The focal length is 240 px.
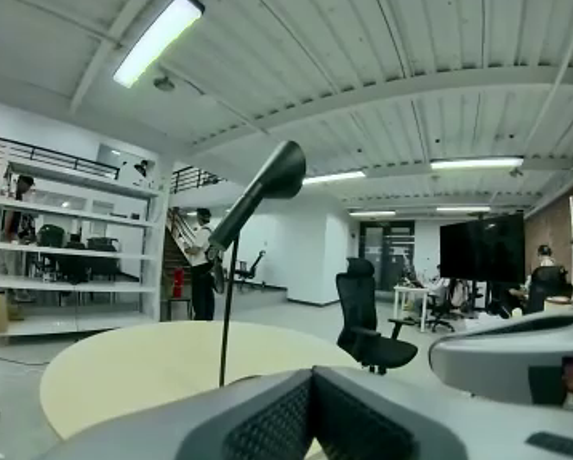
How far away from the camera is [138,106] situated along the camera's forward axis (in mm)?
2857

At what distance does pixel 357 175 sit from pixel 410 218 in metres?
2.17

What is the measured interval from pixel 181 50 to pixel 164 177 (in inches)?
76.96

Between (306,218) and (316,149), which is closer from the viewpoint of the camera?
(316,149)

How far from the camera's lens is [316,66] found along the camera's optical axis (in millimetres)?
2116

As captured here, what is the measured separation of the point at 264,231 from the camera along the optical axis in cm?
646.8

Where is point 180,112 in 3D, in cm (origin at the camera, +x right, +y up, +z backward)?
(-145.8, 159.2, -306.3)

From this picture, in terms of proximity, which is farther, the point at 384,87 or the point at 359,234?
the point at 359,234

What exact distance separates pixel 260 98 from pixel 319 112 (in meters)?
0.73

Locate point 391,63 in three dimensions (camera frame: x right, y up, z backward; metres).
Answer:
(0.930, 1.569, -1.899)

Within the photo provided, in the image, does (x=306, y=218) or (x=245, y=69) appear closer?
(x=245, y=69)

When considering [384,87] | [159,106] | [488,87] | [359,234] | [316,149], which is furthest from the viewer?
[359,234]

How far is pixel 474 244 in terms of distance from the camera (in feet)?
7.94

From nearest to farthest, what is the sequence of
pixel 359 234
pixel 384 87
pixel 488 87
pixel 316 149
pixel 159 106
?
pixel 488 87
pixel 384 87
pixel 159 106
pixel 316 149
pixel 359 234

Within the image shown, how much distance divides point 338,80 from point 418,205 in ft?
11.87

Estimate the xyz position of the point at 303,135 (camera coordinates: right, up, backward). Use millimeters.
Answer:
(232, 1406, -3491)

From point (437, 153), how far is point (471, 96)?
56.66 inches

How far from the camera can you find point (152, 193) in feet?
10.28

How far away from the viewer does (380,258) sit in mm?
5220

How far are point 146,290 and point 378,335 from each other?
111.72 inches

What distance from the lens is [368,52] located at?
1832mm

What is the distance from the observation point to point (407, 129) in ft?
9.64

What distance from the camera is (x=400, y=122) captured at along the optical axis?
2.83 meters
